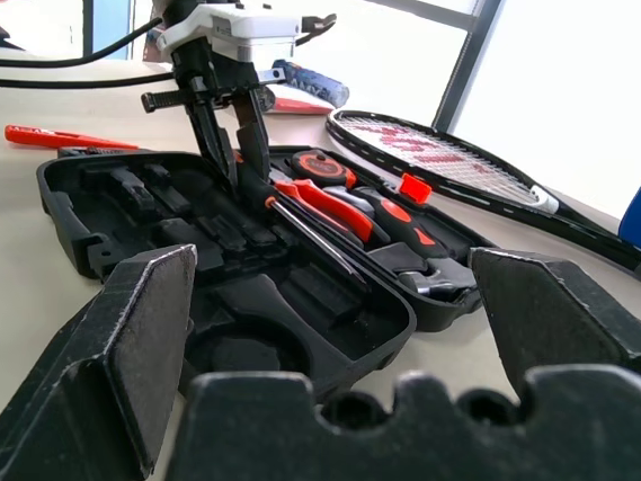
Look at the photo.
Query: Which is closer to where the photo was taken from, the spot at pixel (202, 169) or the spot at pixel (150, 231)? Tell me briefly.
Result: The spot at pixel (150, 231), by the look of it.
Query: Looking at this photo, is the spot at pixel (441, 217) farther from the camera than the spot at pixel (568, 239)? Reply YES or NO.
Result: NO
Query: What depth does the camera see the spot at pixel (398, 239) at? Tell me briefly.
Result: About 0.343 meters from the camera.
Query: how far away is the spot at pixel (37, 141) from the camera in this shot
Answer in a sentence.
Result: That's 0.350 meters.
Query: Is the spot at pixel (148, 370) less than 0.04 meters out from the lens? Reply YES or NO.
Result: NO
